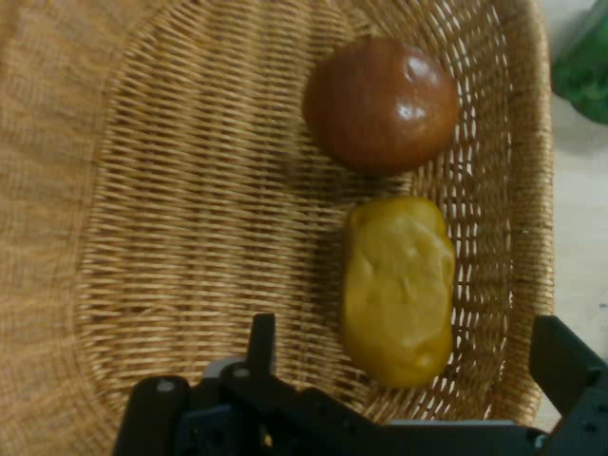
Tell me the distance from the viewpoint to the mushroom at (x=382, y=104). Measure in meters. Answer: Roughly 0.268 metres from the viewpoint.
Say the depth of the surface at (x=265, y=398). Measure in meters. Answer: Close to 0.121 metres.
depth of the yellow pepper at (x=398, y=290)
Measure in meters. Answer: Approximately 0.262 metres.
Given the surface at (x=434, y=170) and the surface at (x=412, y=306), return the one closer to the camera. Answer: The surface at (x=412, y=306) is nearer the lens.
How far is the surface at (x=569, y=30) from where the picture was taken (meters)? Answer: I'd estimate 0.355 metres.
